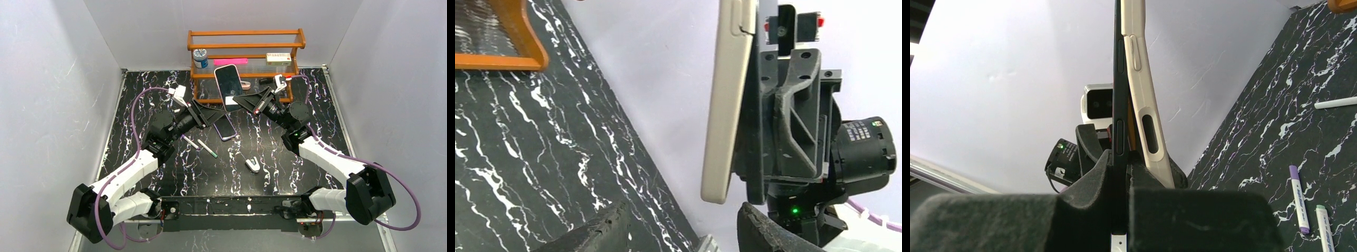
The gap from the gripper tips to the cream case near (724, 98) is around 2.1 inches.
